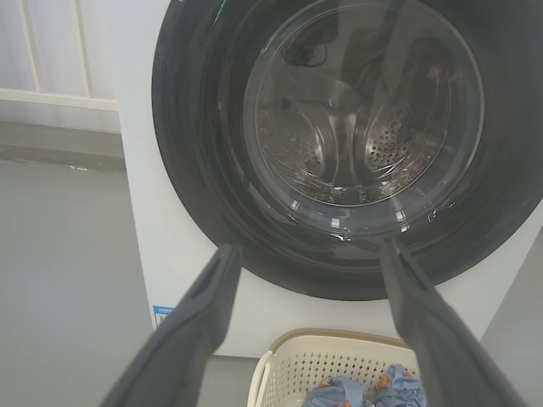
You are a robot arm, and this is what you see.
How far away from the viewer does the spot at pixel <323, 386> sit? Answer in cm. 51.0cm
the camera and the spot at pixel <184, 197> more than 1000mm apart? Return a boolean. false
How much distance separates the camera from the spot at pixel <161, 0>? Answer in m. 0.331m
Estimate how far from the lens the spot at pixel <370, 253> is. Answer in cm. 43.7cm
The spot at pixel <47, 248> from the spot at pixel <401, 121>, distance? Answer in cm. 86.8cm
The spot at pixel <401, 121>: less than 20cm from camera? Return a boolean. false
